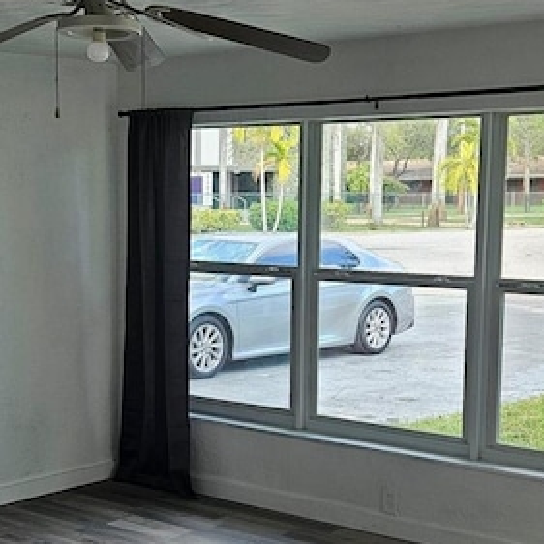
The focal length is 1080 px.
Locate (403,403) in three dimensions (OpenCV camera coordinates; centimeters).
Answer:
(64, 65, 539)

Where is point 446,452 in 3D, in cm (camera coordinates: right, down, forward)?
(82, 86, 523)

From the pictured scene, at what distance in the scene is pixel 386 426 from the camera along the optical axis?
17.9ft

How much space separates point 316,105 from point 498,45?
36.9 inches

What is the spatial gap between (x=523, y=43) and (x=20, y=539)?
126 inches

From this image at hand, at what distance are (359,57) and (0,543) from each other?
9.42 ft

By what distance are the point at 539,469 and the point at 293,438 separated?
49.3 inches

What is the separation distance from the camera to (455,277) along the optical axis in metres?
5.15

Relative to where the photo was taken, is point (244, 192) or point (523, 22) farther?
point (244, 192)

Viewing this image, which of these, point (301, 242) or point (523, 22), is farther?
point (301, 242)

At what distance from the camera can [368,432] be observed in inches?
216

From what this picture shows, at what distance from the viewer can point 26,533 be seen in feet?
16.8

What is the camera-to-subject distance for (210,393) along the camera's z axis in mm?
6038

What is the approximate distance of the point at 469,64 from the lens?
196 inches

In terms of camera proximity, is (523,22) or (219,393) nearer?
(523,22)

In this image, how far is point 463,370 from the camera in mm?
5167

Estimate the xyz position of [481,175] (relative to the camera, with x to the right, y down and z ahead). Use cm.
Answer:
(94, -43, 506)

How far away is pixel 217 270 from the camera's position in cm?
594

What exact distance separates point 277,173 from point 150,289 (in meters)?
0.94

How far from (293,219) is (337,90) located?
0.73m

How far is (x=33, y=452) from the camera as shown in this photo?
18.9 ft
